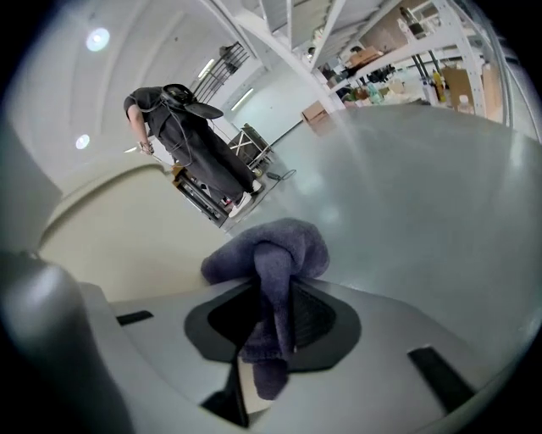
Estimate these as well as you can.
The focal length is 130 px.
Which of the dark purple-grey cloth at (271,253) and the point at (242,156) is at the greater distance from the camera? Answer in a sentence.
Of the dark purple-grey cloth at (271,253) and the point at (242,156), the more distant from the viewpoint is the point at (242,156).
How far does the camera sit from the point at (313,151)? Answer in a sentence.
The point at (313,151) has a depth from the camera of 0.92 m.
Depth reading at the point at (190,197)? Answer in a sentence.
The photo places the point at (190,197) at a depth of 1.55 m.
closer to camera: the point at (329,103) or the point at (294,114)? Answer in a sentence.
The nearer to the camera, of the point at (329,103) and the point at (294,114), is the point at (329,103).
depth of the point at (223,197)
Answer in a sentence.
Seen from the camera, the point at (223,197) lies at a depth of 1.98 m.
